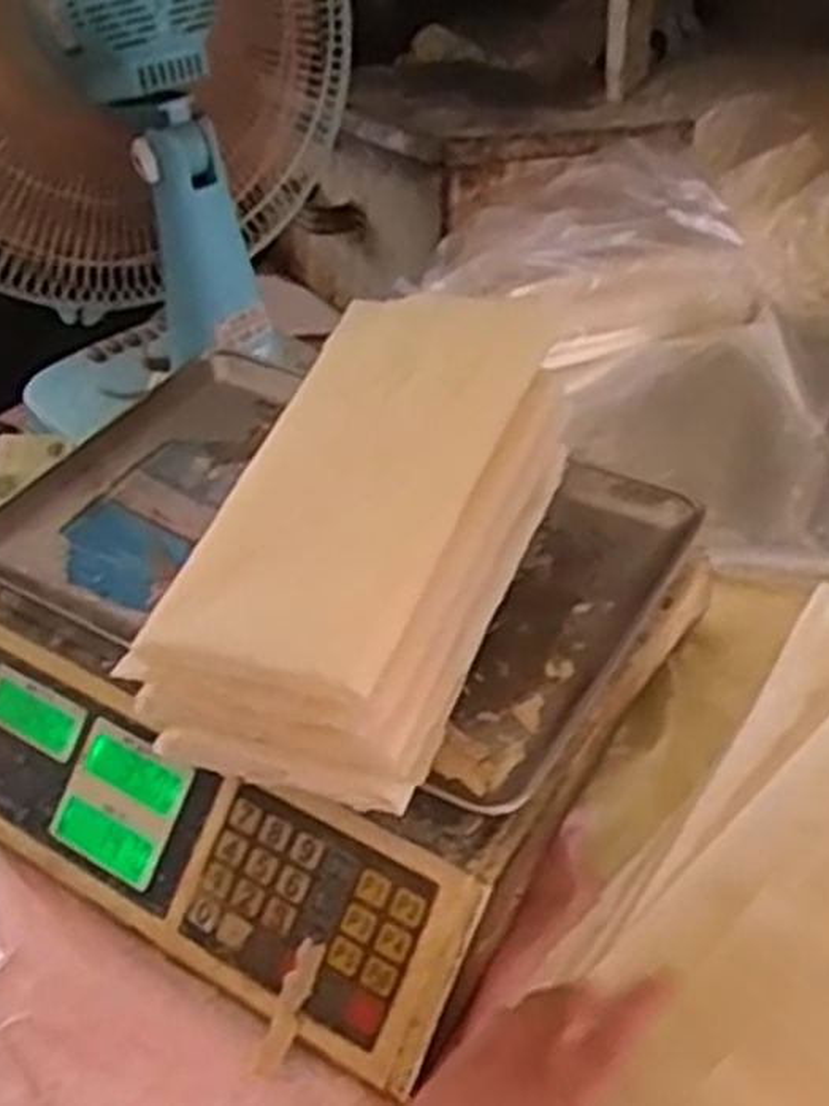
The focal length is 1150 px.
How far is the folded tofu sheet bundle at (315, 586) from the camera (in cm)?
53.3
